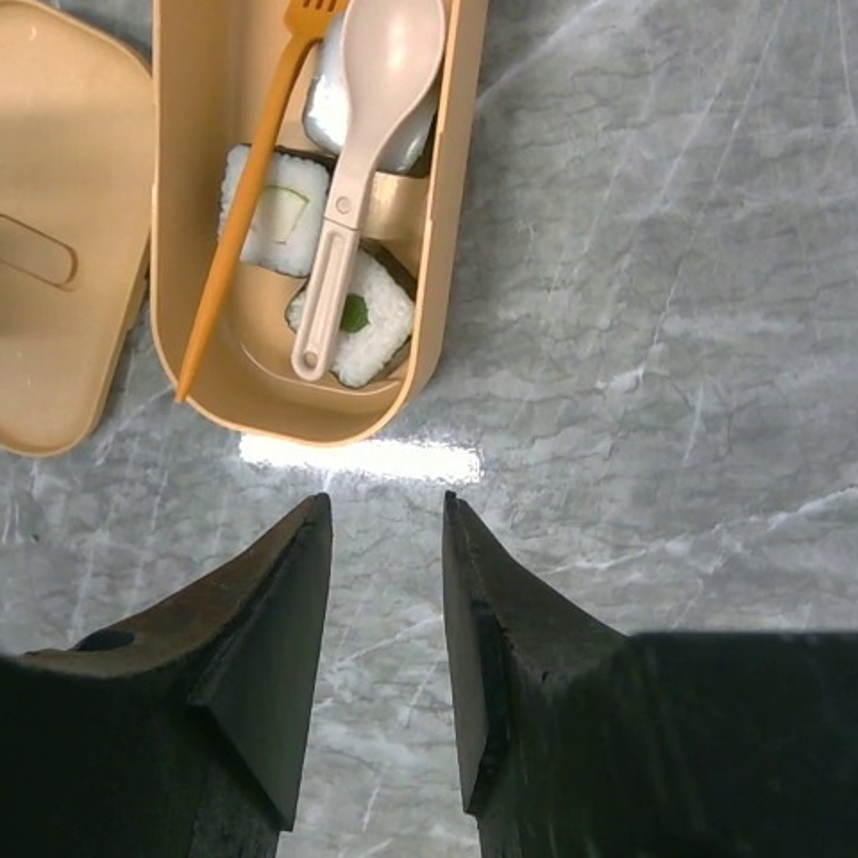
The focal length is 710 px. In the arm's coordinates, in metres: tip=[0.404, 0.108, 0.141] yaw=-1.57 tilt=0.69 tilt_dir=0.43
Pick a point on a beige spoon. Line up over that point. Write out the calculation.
Beige spoon: at (392, 40)
Spot straight below the gripper: (509, 390)
Offset right in the picture ~ -0.028 m
Offset up in the picture ~ 0.112 m
Picture right, in the arm's axes = (cos(yaw), sin(yaw)) = (cos(-1.57), sin(-1.57)) = (0.001, -1.000)
Picture up, in the arm's axes = (-sin(yaw), cos(yaw)) = (1.000, 0.001)
Move = offset right * picture right + offset up * picture up = -0.028 * (0.001, -1.000) + 0.112 * (1.000, 0.001) = (0.112, 0.028) m
Goal = tip + move = (0.404, 0.108) + (0.112, 0.028) = (0.516, 0.136) m
Length of the move = sqrt(0.112**2 + 0.028**2) = 0.115 m
Already lined up (within 0.02 m)? 0.115 >= 0.02, so no
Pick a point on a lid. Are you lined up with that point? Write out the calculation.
Lid: at (24, 263)
Spot straight below the gripper: (509, 390)
Offset right in the picture ~ -0.217 m
Offset up in the picture ~ 0.046 m
Picture right, in the arm's axes = (cos(yaw), sin(yaw)) = (cos(-1.57), sin(-1.57)) = (0.001, -1.000)
Picture up, in the arm's axes = (-sin(yaw), cos(yaw)) = (1.000, 0.001)
Move = offset right * picture right + offset up * picture up = -0.217 * (0.001, -1.000) + 0.046 * (1.000, 0.001) = (0.046, 0.217) m
Goal = tip + move = (0.404, 0.108) + (0.046, 0.217) = (0.450, 0.325) m
Length of the move = sqrt(0.046**2 + 0.217**2) = 0.222 m
Lined up (within 0.02 m)? 0.222 >= 0.02, so no
